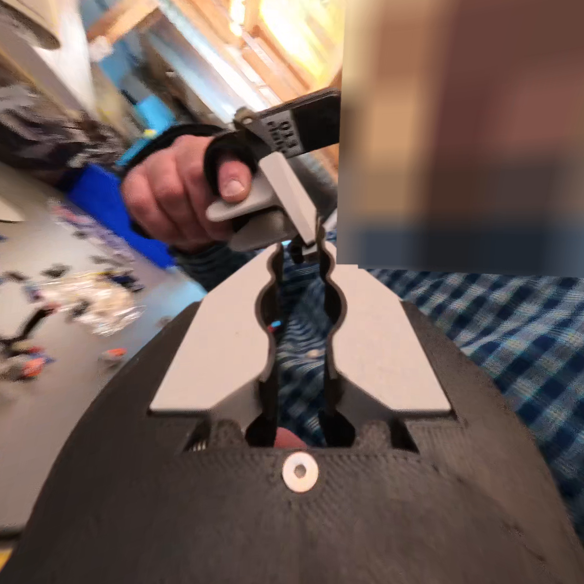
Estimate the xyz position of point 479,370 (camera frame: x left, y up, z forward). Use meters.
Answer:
(-0.047, -0.019, 0.071)

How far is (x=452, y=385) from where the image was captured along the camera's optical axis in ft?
0.223

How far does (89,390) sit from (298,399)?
0.165 meters

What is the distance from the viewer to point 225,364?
0.245 feet

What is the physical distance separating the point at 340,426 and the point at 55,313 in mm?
280

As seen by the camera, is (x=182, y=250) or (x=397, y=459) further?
(x=182, y=250)

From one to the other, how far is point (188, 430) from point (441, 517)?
48 millimetres

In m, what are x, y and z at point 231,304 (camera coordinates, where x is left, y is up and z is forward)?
(0.019, -0.004, 0.094)

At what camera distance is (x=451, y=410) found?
6.3 centimetres

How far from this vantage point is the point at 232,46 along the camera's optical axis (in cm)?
380.2

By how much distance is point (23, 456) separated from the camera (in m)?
0.160

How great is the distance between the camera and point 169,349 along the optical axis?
0.080m

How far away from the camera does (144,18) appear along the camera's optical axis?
397.2 cm

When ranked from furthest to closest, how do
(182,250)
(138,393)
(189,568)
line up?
(182,250) → (138,393) → (189,568)

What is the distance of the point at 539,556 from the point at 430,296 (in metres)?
0.246

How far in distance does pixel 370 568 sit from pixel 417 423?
0.027 meters

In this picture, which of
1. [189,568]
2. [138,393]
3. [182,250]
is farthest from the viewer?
[182,250]

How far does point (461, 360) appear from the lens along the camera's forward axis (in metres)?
0.074

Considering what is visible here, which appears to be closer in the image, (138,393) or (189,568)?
(189,568)

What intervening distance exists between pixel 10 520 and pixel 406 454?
0.180 meters

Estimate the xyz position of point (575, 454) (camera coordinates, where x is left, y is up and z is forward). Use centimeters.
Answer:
(-16.6, -9.4, 16.6)

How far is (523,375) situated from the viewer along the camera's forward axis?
18.7 cm

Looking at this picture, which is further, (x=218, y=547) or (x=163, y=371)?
(x=163, y=371)
